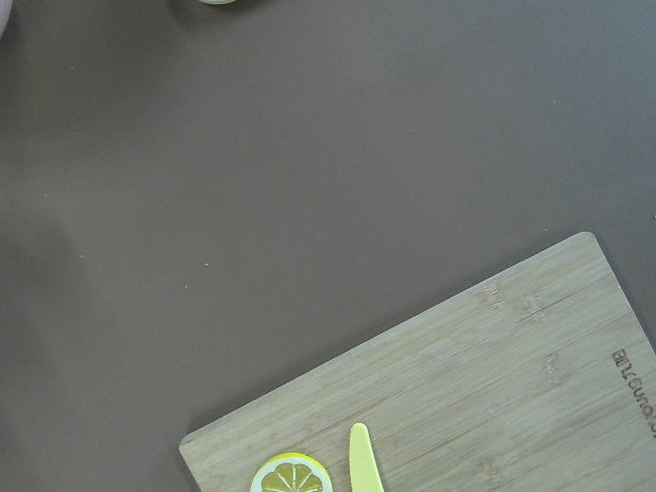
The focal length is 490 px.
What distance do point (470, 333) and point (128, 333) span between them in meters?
0.246

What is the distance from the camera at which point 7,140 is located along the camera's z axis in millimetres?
361

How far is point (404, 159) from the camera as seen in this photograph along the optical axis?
366mm

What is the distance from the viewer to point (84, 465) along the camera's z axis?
0.357m

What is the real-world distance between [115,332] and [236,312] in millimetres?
89

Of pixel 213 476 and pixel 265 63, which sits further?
pixel 265 63

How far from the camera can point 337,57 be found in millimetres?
366

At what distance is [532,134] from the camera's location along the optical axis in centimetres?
36.8

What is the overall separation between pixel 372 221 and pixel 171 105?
17.1cm

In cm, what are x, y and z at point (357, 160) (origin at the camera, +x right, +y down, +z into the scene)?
(2.2, -6.3, 36.5)

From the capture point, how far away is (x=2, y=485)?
356mm

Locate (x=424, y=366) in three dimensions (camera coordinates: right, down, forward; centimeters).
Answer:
(6.8, 8.4, 34.7)

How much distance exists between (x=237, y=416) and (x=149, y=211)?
0.160 meters

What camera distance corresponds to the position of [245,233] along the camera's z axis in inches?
14.27

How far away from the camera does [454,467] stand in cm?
34.6

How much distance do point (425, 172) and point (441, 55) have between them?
3.46 inches

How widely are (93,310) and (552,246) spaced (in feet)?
1.116

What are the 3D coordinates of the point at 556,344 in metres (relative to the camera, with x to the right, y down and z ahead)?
(0.161, 0.070, 0.348)

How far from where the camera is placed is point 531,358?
1.142 feet
